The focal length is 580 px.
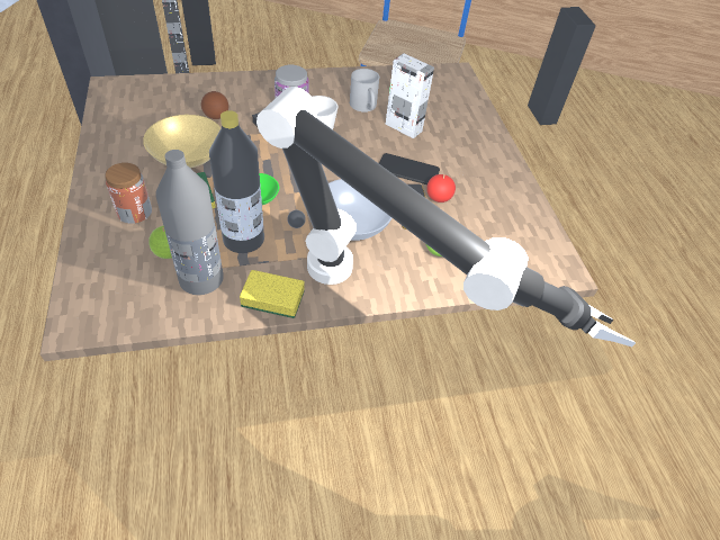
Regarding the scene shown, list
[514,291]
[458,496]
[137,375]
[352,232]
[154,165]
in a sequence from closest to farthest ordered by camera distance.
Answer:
[514,291] < [352,232] < [154,165] < [458,496] < [137,375]

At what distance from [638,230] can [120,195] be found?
2.33 m

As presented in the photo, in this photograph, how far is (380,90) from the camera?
1639mm

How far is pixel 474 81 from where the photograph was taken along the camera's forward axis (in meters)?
1.71

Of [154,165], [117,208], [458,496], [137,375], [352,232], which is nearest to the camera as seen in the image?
[352,232]

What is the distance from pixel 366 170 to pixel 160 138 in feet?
2.38

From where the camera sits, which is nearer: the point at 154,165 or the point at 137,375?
the point at 154,165

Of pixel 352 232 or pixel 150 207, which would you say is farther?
pixel 150 207

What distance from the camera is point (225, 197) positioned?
109.1cm

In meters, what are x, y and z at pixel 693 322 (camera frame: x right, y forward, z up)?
(1.358, 2.342, -0.213)

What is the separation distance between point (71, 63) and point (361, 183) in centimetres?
180.0

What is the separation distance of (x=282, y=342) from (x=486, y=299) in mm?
1417

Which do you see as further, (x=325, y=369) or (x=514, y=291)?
(x=325, y=369)

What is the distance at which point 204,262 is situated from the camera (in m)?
1.07

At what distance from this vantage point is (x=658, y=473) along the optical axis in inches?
75.52

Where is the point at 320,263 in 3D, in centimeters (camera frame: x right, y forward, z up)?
(-8.1, 116.0, 1.2)

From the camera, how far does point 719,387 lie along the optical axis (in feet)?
7.06

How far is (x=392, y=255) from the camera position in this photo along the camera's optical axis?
48.68 inches

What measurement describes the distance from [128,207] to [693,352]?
211.6cm

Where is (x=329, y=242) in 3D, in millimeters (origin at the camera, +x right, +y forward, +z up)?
(-58, 1080, 52)

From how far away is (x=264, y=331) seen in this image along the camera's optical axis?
1.11 meters

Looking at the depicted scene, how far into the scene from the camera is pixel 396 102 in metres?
1.47

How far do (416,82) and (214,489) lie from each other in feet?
4.37
